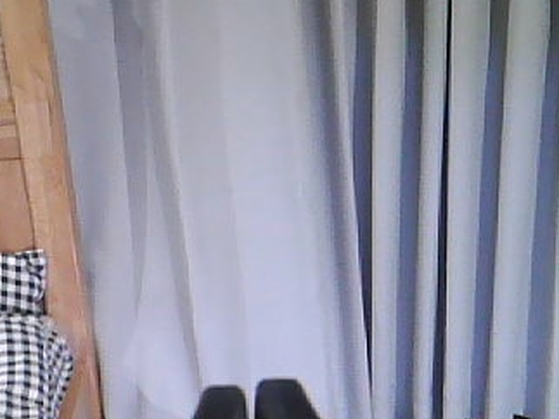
In this photo, of the surface at (x=68, y=412) and the surface at (x=75, y=151), the one closer to the camera is the surface at (x=68, y=412).
Along the camera's viewing axis, the surface at (x=250, y=203) is 1.44m out.
Of the surface at (x=540, y=154) and the surface at (x=277, y=33), the one nearer the lens is the surface at (x=277, y=33).
The image puts the surface at (x=102, y=364) at a depth of 1.44m.
The straight-line distance between the surface at (x=68, y=412) and the surface at (x=75, y=151) is 0.44m.
The distance between the camera and the surface at (x=414, y=89) comes out to 1.55m.
The direct distance between the surface at (x=250, y=203) and the surface at (x=277, y=33) works out to 0.28m.
